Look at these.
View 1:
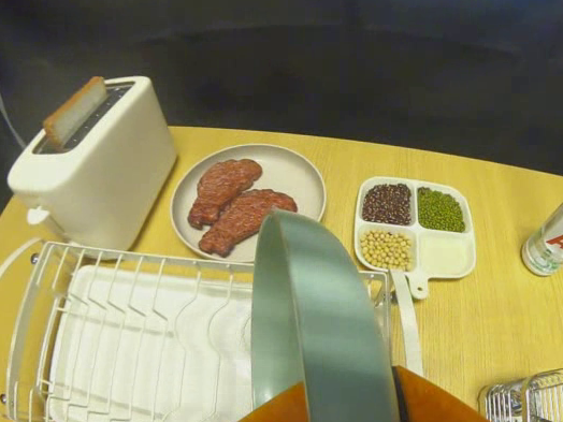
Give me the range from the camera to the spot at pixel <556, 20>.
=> 13.9 inches.
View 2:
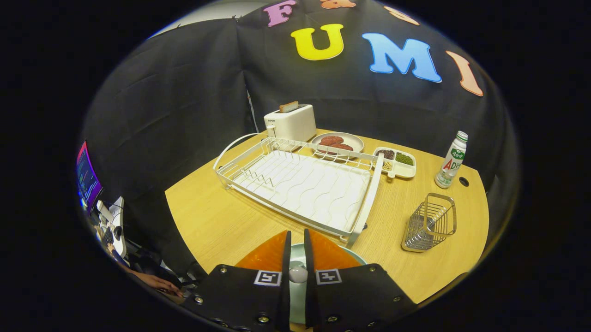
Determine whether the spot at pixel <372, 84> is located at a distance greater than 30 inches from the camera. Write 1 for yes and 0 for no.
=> 0
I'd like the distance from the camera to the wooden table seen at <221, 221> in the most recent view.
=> I'd say 12.5 inches.
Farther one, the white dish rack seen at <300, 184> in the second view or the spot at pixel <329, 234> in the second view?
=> Farther: the white dish rack seen at <300, 184> in the second view
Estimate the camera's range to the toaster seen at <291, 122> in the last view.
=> Depth: 19.3 inches.
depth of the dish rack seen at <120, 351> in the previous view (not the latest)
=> Depth: 12.9 inches.
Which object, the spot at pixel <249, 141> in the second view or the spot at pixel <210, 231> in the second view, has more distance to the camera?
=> The spot at pixel <249, 141> in the second view lies farther out.
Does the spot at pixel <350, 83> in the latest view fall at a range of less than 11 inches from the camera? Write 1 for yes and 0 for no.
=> 0
